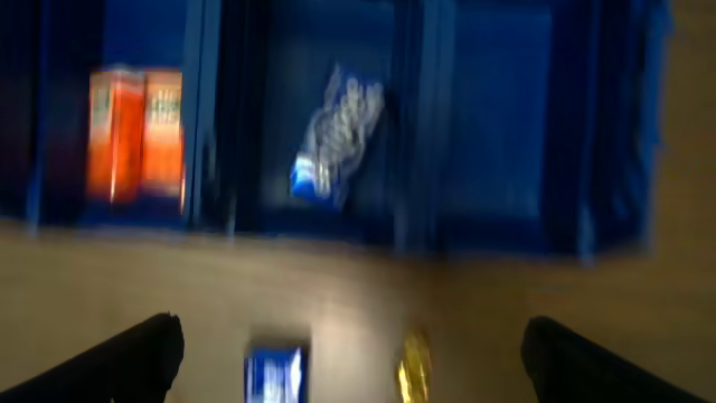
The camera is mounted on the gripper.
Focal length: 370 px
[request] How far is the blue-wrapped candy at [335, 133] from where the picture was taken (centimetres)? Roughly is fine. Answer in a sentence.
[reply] Seen from the camera, the blue-wrapped candy at [335, 133] lies at a depth of 21 centimetres.
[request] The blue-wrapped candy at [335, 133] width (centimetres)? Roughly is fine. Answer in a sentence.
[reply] The width of the blue-wrapped candy at [335, 133] is 4 centimetres.
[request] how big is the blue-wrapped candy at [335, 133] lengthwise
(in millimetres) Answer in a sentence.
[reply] The longest visible dimension of the blue-wrapped candy at [335, 133] is 75 millimetres.
